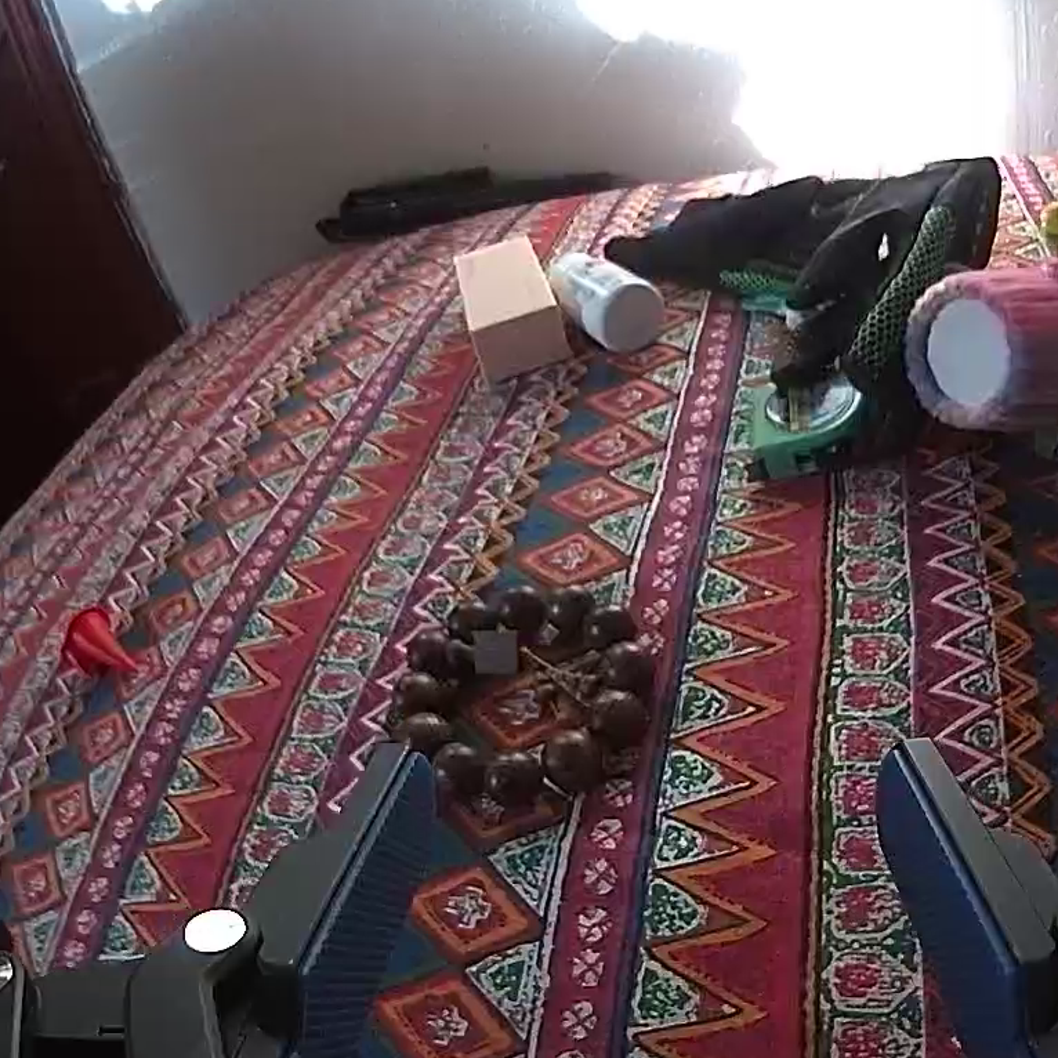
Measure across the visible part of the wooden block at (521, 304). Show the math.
Actual span ≈ 5.2 cm
Opposite edges: (467, 322), (552, 294)
Span in the image = sqrt((552 - 467)^2 + (322 - 294)^2) = 89 px
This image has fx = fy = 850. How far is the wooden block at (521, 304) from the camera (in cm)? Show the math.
Distance from the camera = focal length * actual span / span in the image = 850 * 5.2 / 89 = 49.7 cm
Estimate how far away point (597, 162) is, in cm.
78.1
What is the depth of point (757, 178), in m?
0.672
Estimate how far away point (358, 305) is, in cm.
62.7
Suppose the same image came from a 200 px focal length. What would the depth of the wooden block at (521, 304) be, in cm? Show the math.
Distance from the camera = focal length * actual span / span in the image = 200 * 5.2 / 89 = 11.7 cm
